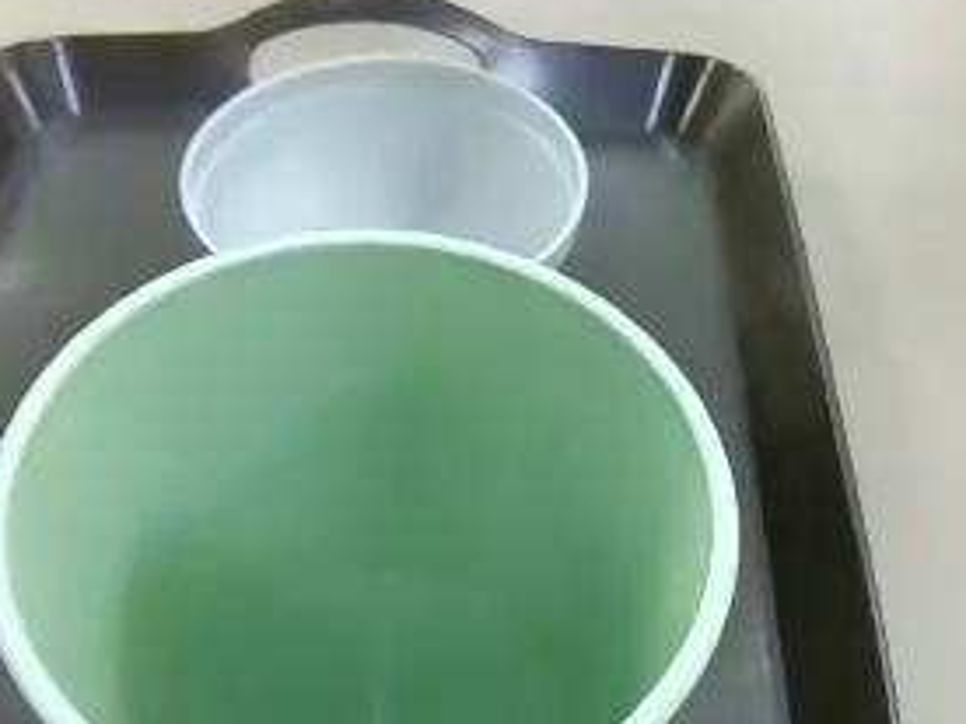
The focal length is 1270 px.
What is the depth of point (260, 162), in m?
0.377
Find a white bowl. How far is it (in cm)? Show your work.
Position in the image: (414, 145)
Endpoints: (191, 148), (586, 165)
Size in the image = sqrt((586 - 191)**2 + (165 - 148)**2) = 395 px
Actual size ~ 11.5 cm
Distance from the camera = focal length * actual size / size in the image = 1270 * 11.5 / 395 = 37.0 cm
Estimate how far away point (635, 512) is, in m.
0.148
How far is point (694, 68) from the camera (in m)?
0.446
